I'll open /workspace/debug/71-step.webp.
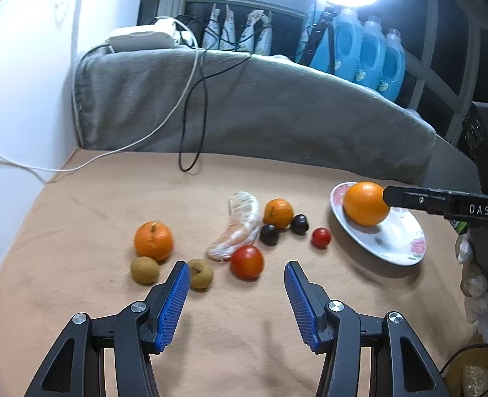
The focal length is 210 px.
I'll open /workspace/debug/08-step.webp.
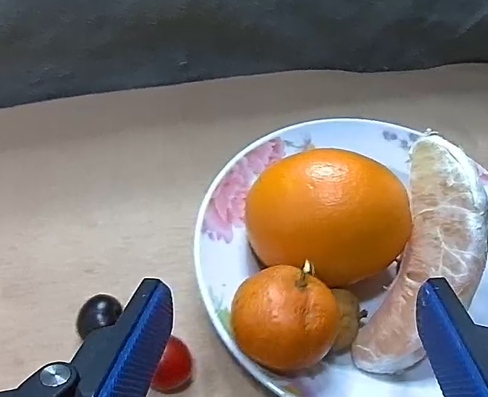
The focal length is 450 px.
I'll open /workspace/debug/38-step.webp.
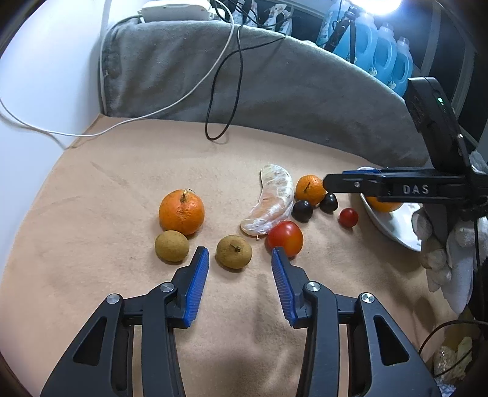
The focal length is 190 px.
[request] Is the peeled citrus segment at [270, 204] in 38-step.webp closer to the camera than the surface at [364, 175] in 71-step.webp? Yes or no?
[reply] Yes
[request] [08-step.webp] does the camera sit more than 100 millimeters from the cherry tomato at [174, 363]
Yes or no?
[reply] Yes
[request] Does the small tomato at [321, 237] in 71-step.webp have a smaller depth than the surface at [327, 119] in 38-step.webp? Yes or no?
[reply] Yes
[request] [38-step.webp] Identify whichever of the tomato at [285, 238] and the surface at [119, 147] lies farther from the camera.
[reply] The surface at [119, 147]
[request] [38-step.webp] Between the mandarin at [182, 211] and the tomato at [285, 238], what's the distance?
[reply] 89 millimeters
